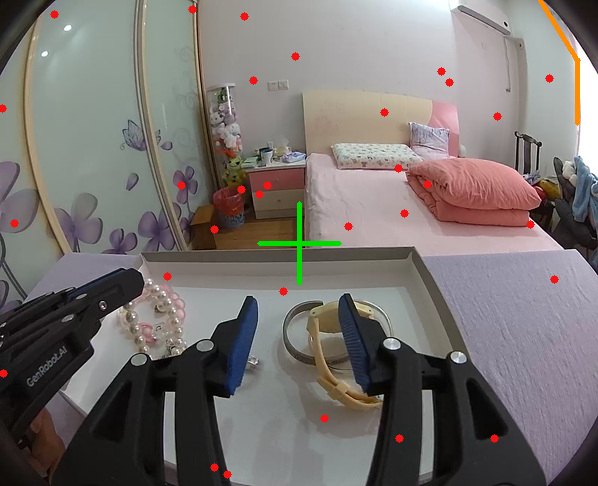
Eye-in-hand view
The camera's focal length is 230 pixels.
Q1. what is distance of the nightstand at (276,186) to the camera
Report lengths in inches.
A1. ~69.4 in

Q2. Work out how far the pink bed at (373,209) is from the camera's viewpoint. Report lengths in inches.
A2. ~40.6 in

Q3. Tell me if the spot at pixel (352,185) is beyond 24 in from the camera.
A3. yep

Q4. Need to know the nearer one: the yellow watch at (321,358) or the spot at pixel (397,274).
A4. the yellow watch at (321,358)

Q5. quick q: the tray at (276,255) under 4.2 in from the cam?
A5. nope

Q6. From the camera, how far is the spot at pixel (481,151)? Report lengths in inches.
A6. ~69.3 in

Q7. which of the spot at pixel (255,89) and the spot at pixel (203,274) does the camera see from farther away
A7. the spot at pixel (255,89)

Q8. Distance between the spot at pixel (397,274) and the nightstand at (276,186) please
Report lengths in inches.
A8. ~64.2 in

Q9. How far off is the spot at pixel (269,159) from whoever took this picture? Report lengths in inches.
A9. ~68.6 in

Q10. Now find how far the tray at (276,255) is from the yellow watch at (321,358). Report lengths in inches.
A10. ~4.9 in

